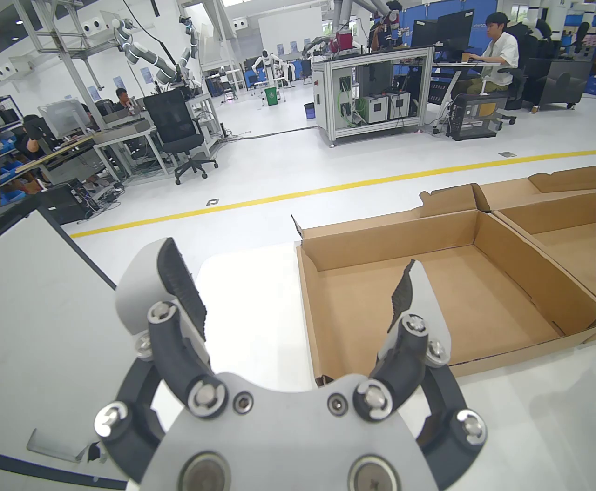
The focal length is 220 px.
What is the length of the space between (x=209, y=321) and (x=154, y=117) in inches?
126.68

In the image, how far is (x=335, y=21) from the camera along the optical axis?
8.061 ft

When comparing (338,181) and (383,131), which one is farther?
(383,131)

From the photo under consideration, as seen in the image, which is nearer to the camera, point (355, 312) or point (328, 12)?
point (355, 312)

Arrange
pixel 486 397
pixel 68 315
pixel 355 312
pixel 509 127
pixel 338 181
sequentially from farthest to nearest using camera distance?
pixel 509 127 > pixel 338 181 > pixel 68 315 > pixel 355 312 > pixel 486 397

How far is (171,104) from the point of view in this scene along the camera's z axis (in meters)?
2.593

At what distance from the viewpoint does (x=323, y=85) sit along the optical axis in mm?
2546

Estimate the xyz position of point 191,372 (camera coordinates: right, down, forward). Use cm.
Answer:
(-2.9, 3.6, 6.4)

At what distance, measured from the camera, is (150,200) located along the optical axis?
8.582 ft

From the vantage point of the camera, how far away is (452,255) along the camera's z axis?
1.245 feet

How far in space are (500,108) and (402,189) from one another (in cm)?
185.5

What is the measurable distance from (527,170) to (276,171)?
2.356m

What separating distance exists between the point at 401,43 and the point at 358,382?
3791mm

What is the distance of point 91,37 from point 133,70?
82.1 cm

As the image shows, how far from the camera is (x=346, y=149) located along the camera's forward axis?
2664mm

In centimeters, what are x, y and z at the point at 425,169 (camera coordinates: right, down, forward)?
(126.6, -74.2, 204.0)

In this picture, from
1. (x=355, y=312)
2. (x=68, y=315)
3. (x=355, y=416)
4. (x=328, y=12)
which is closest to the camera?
(x=355, y=416)

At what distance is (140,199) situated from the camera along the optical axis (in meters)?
2.694

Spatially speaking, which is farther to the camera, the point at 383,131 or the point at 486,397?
the point at 383,131

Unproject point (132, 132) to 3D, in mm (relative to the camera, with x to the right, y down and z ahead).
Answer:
(-2104, -1557, 2857)

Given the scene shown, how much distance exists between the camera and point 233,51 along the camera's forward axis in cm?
531.7

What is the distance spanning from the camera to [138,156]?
346.8cm

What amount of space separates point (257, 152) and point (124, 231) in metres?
1.951
